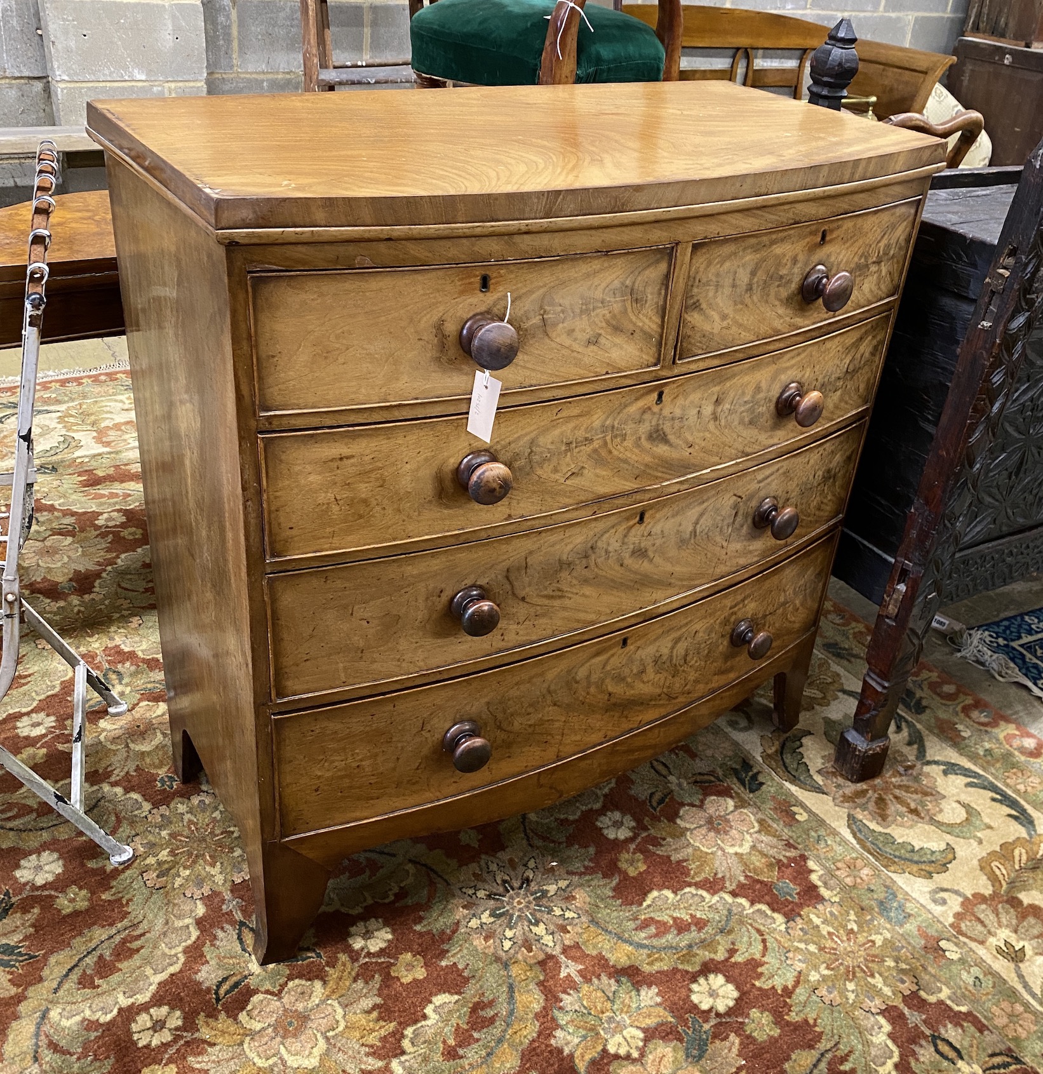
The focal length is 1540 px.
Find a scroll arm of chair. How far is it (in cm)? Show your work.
Location: (945, 130)
Opposite edges: (886, 118), (977, 136)
Size in the image = sqrt((977 - 886)^2 + (136 - 118)^2) = 93 px
Real size: about 15.9 cm
Depth = focal length * real size / size in the image = 1540 * 15.9 / 93 = 263.3 cm
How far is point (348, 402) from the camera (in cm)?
173.7
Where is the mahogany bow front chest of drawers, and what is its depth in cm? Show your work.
Location: (592, 462)
Opposite edges: (180, 771), (798, 107)
Size in the image = sqrt((798 - 180)^2 + (771 - 107)^2) = 907 px
Real size: about 115.0 cm
Depth = focal length * real size / size in the image = 1540 * 115.0 / 907 = 195.3 cm
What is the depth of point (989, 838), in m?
2.450
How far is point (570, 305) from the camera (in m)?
1.825
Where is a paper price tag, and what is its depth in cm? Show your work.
Location: (483, 405)
Opposite edges: (480, 439), (486, 369)
Size in the image = sqrt((486 - 480)^2 + (439 - 369)^2) = 70 px
Real size: about 8.2 cm
Depth = focal length * real size / size in the image = 1540 * 8.2 / 70 = 180.4 cm
